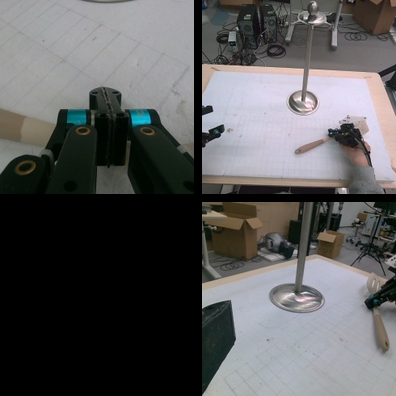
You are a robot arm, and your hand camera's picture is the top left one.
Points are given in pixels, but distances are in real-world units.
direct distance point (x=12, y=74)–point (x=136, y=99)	9.5 centimeters
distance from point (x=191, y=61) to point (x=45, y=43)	11.4 centimeters
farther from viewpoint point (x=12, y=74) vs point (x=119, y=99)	point (x=12, y=74)
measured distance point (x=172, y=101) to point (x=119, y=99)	4.3 centimeters
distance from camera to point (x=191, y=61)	12.7 centimeters
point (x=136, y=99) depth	11.5 centimeters
